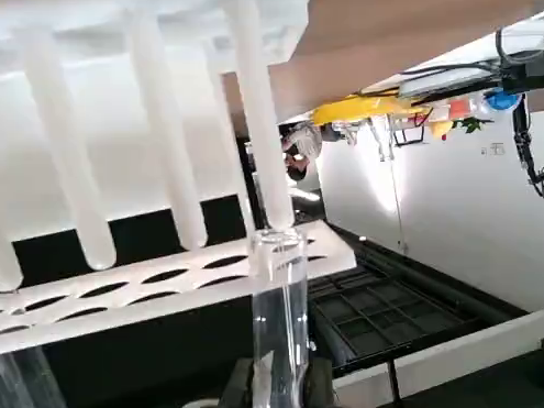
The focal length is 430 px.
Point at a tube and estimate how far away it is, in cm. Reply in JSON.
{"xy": [277, 252], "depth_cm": 13.5}
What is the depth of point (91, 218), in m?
0.129
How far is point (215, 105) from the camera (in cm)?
16.8
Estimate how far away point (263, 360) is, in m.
0.140
